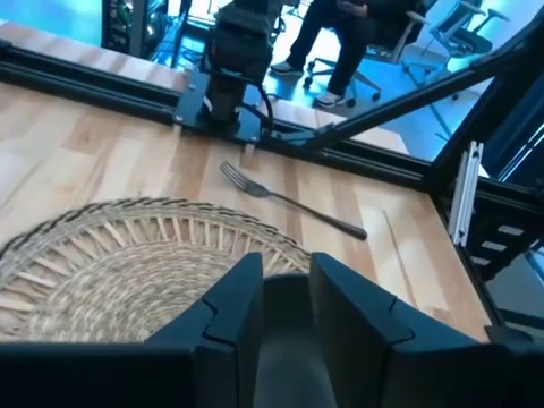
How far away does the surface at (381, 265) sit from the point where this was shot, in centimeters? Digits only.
45.1
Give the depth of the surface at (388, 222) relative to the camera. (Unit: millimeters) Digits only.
520
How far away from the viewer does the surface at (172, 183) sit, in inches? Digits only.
17.5
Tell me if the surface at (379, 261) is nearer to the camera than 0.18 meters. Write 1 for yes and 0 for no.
0
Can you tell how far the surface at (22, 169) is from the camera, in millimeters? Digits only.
388
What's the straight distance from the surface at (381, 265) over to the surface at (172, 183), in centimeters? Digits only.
27.3
